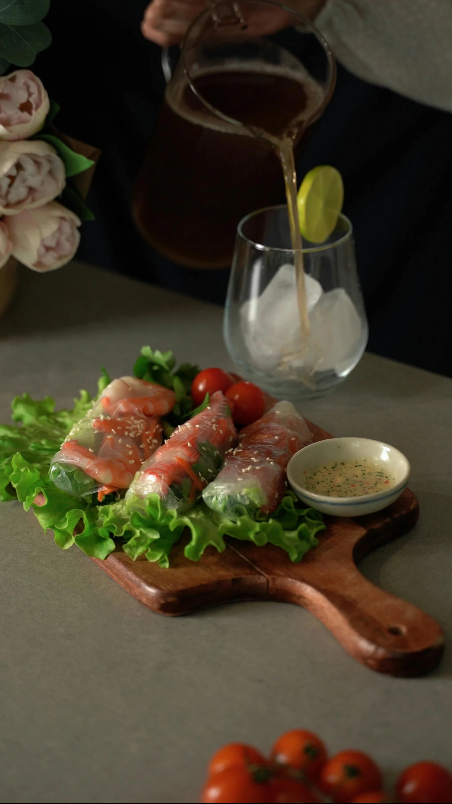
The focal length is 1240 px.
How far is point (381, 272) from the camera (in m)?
1.108
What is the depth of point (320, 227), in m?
0.843
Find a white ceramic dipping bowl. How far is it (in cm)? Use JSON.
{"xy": [348, 453], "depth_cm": 73.9}
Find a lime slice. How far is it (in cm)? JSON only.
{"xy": [320, 203], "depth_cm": 83.5}
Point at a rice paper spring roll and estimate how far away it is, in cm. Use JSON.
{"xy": [113, 438], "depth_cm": 74.6}
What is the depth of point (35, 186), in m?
0.876
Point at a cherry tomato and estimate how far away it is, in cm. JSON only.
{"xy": [235, 757], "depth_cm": 55.9}
